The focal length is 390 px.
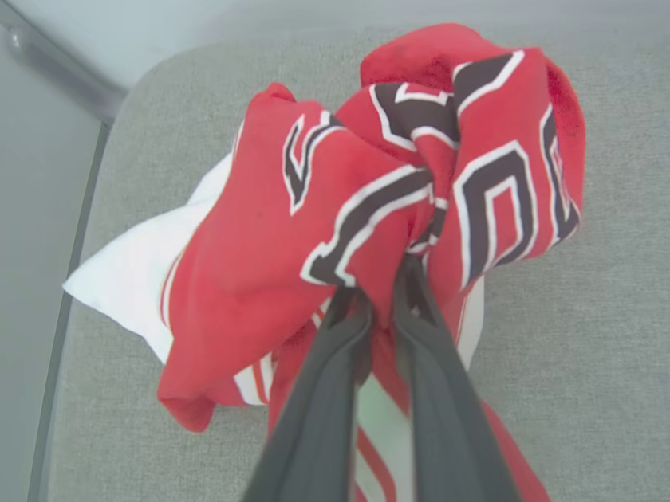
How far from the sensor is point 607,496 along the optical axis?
0.183 metres

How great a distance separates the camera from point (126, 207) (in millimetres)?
296

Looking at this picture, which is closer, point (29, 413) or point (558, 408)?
point (558, 408)

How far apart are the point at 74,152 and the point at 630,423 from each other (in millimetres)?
711

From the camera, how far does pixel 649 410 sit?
187mm

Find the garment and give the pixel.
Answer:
[252, 265]

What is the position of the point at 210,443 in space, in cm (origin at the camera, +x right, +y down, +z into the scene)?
(-7.0, 10.9, 23.6)

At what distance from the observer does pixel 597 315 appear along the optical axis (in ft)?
0.667

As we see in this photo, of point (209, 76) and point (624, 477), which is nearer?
point (624, 477)

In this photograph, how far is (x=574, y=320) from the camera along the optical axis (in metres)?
0.205

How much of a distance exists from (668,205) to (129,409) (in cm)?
35.4

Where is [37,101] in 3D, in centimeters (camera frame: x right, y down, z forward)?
(-38.4, -19.5, 54.8)

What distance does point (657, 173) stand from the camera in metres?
0.217

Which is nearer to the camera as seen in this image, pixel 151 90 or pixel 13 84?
pixel 151 90

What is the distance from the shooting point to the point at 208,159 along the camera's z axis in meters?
0.288

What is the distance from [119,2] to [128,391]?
0.463 metres

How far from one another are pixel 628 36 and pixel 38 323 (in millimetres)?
710

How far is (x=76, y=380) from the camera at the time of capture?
0.269 m
